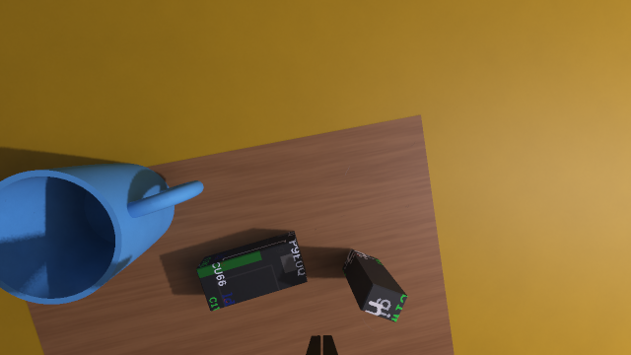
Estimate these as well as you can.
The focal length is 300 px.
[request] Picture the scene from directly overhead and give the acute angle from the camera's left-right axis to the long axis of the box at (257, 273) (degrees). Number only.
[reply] 15
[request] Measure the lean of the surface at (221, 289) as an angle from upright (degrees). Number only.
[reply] 90
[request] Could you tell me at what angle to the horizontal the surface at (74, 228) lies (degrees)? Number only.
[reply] 87
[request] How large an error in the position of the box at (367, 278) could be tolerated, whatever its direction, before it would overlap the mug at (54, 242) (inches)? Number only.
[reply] 5.2
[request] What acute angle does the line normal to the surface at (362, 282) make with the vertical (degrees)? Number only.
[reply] 90
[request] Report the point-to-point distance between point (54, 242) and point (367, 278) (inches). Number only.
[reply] 8.6
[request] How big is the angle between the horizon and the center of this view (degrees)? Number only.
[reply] 81
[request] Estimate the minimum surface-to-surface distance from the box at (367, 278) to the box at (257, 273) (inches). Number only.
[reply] 1.3
